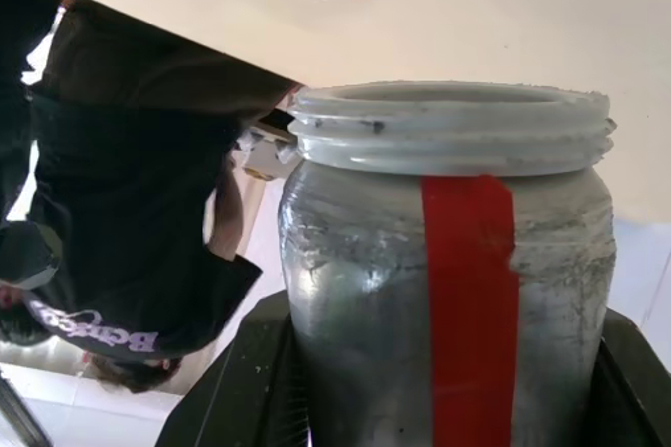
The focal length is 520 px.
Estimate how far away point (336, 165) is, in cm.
6.5
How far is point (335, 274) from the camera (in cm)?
6.3
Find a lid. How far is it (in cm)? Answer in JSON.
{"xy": [380, 127], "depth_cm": 6.1}
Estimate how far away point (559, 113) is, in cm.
6.2
